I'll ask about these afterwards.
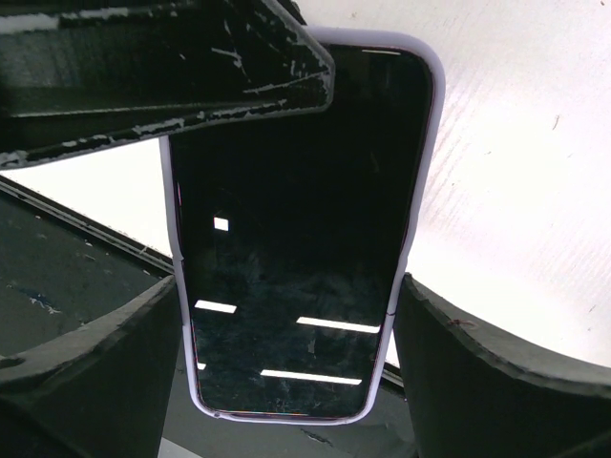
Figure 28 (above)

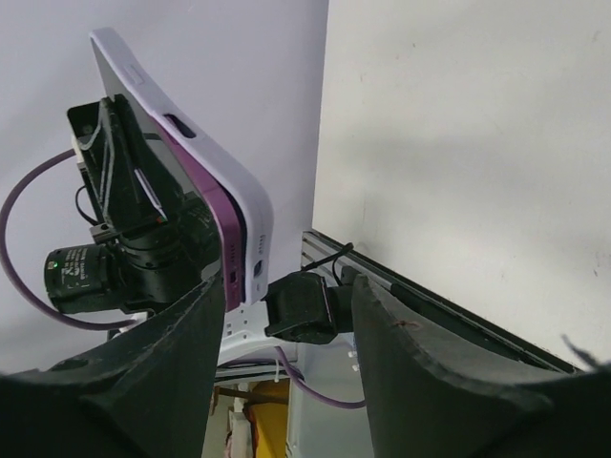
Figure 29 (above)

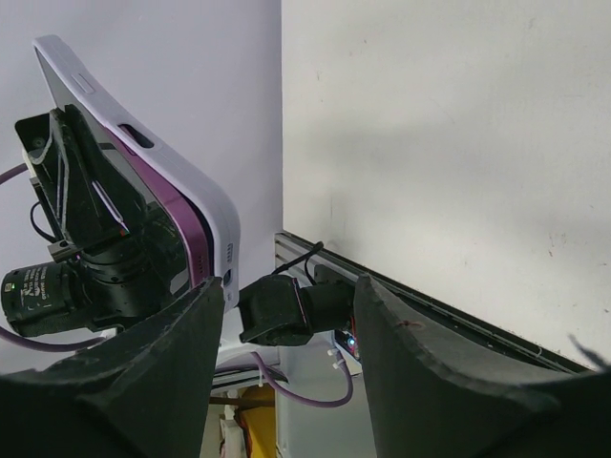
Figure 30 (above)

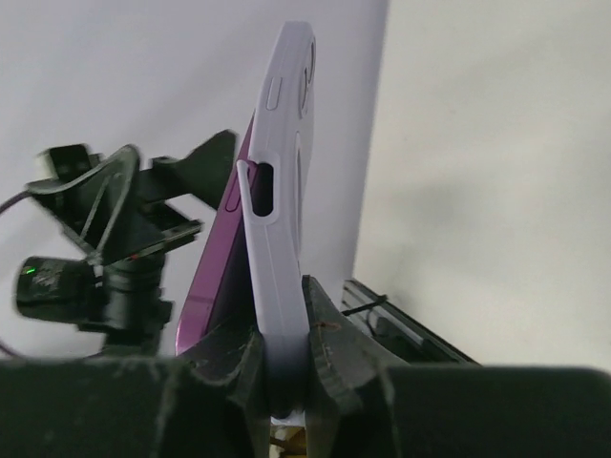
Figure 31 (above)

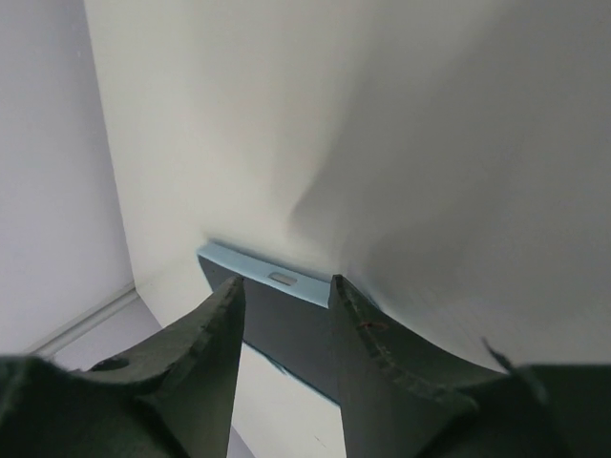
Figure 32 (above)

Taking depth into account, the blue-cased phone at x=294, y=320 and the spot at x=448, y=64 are 14 centimetres apart.
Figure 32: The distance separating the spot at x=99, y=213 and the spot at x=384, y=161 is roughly 50 centimetres.
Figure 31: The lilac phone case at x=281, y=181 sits 11 centimetres from the camera.
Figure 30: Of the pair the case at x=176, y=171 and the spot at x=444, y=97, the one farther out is the spot at x=444, y=97.
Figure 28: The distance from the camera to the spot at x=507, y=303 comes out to 25 centimetres.
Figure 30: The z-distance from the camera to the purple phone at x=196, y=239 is 15 centimetres.
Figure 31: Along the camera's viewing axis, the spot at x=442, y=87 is 55 centimetres out.
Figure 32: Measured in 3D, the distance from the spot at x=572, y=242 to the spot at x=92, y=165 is 46 centimetres.
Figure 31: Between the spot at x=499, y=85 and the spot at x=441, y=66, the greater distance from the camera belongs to the spot at x=441, y=66.
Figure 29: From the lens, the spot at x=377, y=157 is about 57 centimetres away.
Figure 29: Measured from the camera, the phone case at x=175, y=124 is 17 centimetres away.
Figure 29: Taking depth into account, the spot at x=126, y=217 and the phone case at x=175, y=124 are 13 centimetres apart.
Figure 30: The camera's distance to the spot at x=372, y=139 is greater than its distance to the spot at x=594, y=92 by 24 centimetres.
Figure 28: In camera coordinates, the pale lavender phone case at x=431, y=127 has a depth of 12 centimetres.
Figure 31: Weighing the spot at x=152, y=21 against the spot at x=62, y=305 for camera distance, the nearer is the spot at x=62, y=305.
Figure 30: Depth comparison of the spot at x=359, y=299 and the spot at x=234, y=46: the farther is the spot at x=234, y=46.
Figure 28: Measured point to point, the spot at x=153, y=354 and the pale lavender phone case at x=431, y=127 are 10 centimetres apart.
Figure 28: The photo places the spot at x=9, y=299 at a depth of 30 centimetres.
